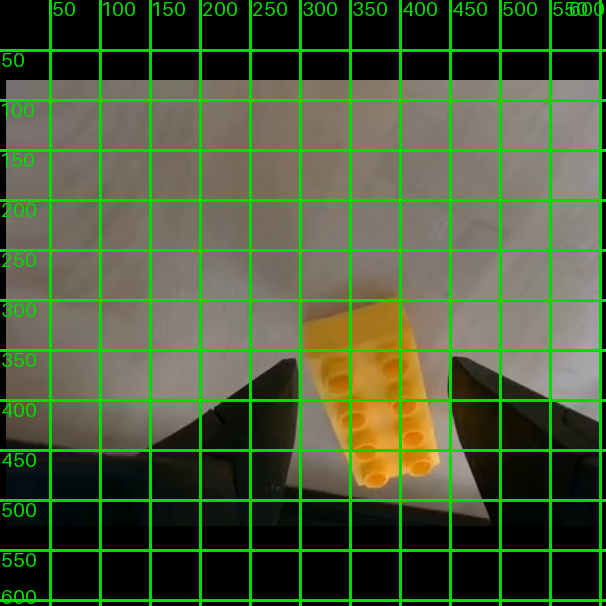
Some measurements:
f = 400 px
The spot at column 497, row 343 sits 0.143 metres from the camera.
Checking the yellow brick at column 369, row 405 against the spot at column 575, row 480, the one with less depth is the spot at column 575, row 480.
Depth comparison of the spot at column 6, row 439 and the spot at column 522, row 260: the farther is the spot at column 6, row 439.
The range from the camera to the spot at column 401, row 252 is 0.121 metres.
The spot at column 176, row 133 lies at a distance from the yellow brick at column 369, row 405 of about 0.094 metres.
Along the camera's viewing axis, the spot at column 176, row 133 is 0.101 metres out.
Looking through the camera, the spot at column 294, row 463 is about 0.170 metres away.
